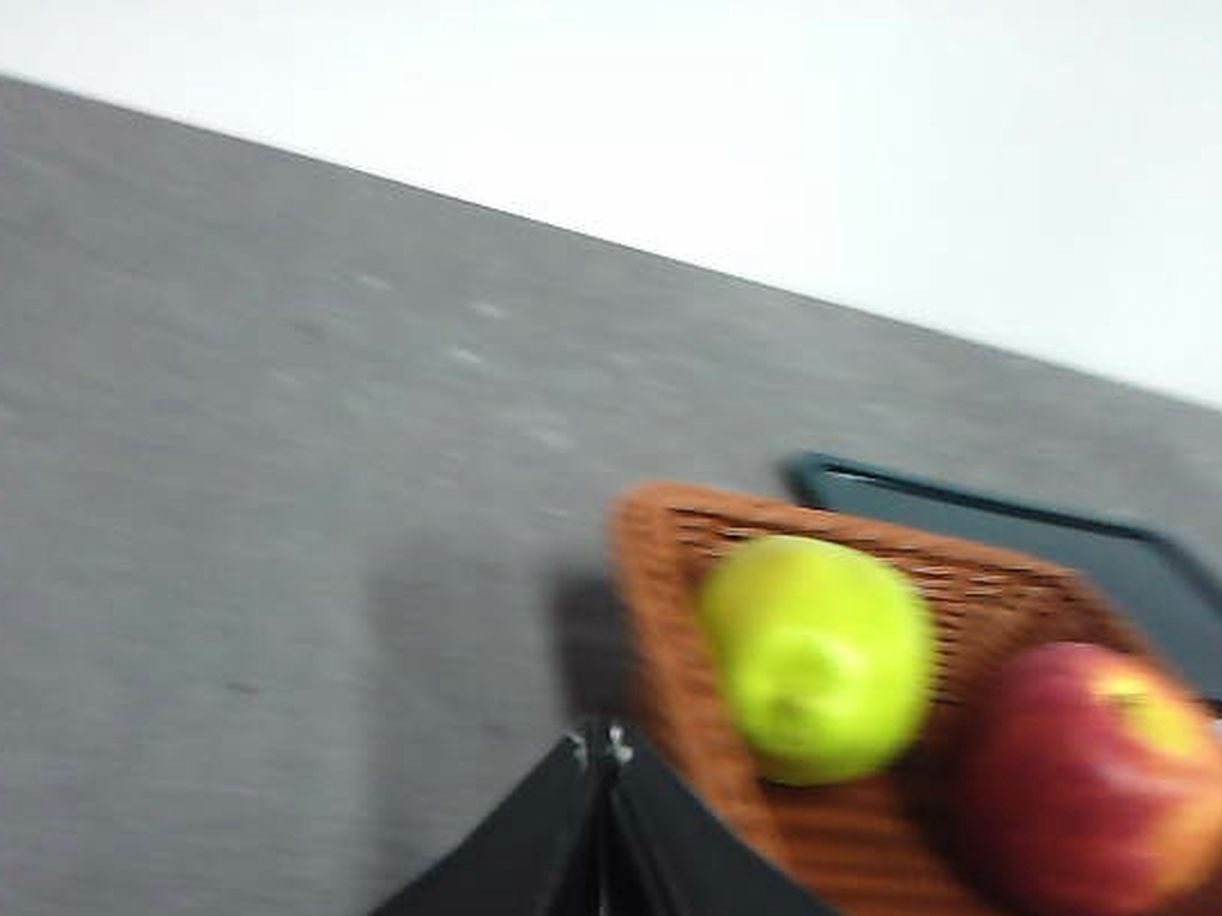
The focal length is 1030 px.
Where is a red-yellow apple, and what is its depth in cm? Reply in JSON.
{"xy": [1107, 794], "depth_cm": 26.3}
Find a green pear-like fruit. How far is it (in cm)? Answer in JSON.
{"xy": [819, 633], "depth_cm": 26.5}
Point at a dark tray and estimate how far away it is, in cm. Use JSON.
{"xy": [1198, 622], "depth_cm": 54.4}
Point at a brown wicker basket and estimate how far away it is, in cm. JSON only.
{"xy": [860, 840], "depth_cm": 30.2}
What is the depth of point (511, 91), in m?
0.686
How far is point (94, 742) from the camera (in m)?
0.257
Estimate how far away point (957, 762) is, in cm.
29.9
